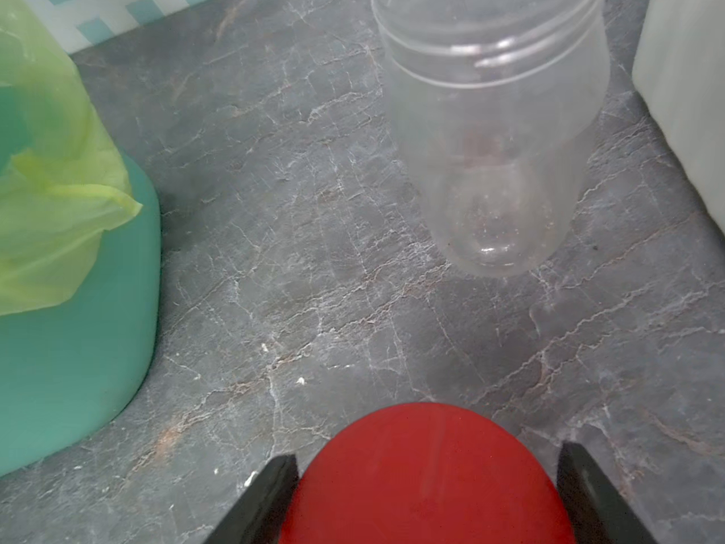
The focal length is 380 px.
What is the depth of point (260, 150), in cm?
27.1
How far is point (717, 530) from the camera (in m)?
0.14
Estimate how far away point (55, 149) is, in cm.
16.3
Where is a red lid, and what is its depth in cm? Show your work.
Pixel: (414, 460)
Endpoints: (289, 512), (565, 512)
Apparent size = 565 − 289 = 276 px
Real size ≈ 5.9 cm
Distance from the camera = focal length × real size ÷ apparent size = 380 × 5.9 ÷ 276 = 8.1 cm
